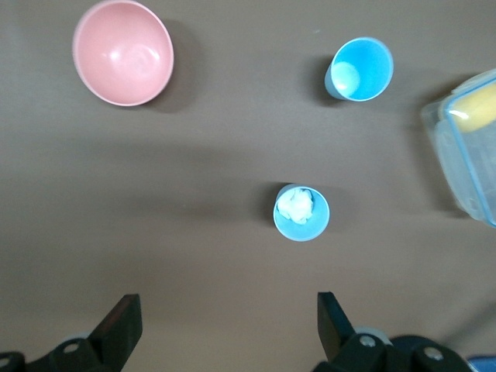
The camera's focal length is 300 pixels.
(1) OK, so which way does the blue cup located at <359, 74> need to be slid to line up with the gripper, left or right in this view?
Solution: Left.
(2) Horizontally in the image, is the blue cup on the left or the right of the pink bowl located at <122, 52>?
Solution: Right.
(3) Would the fingertips overshoot the blue cup if the gripper advanced 50 centimetres? Return a boolean.
Solution: True
(4) Is the gripper's fingertip position short of the pink bowl located at <122, 52> after moving 10 centimetres forward? Return a boolean.
Solution: True
